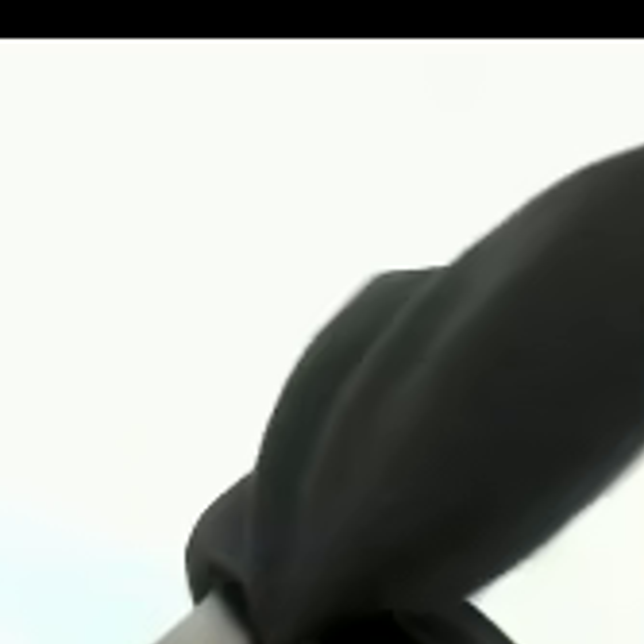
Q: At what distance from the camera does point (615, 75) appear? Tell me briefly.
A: The depth is 43.5 centimetres.
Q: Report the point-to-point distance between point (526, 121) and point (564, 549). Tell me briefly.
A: I'd say 20.9 centimetres.
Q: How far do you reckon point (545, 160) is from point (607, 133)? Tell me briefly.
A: Looks like 2.9 centimetres.
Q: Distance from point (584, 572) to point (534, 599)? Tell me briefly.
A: Best guess: 2.7 centimetres.
